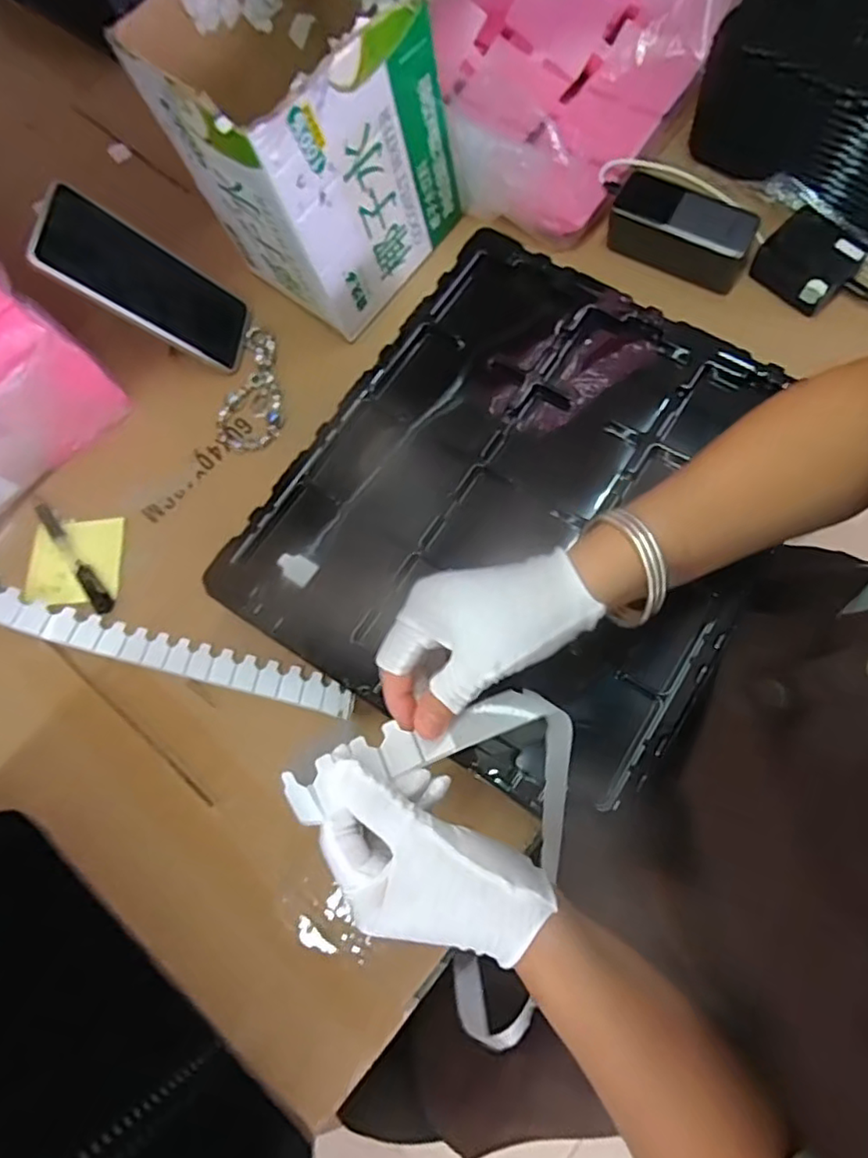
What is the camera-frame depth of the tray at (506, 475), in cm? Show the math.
Edge pixels: (285, 471), (709, 673)
Real size across the line of sight ≈ 35.0 cm
Size in pixels = √((709 − 285)² + (673 − 471)²) = 470 px
Focal length ≈ 630 px
Distance from the camera = focal length × real size ÷ size in pixels = 630 × 35.0 ÷ 470 = 46.9 cm
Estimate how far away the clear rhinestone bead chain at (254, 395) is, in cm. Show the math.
Edge pixels: (272, 335), (231, 452)
Real size across the line of sight ≈ 11.6 cm
Size in pixels = √((272 − 231)² + (452 − 335)²) = 124 px
Distance from the camera = focal length × real size ÷ size in pixels = 630 × 11.6 ÷ 124 = 58.9 cm
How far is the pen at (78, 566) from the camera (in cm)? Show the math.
Edge pixels: (41, 502), (108, 614)
Real size across the line of sight ≈ 11.3 cm
Size in pixels = √((108 − 41)² + (614 − 502)²) = 131 px
Distance from the camera = focal length × real size ÷ size in pixels = 630 × 11.3 ÷ 131 = 54.3 cm
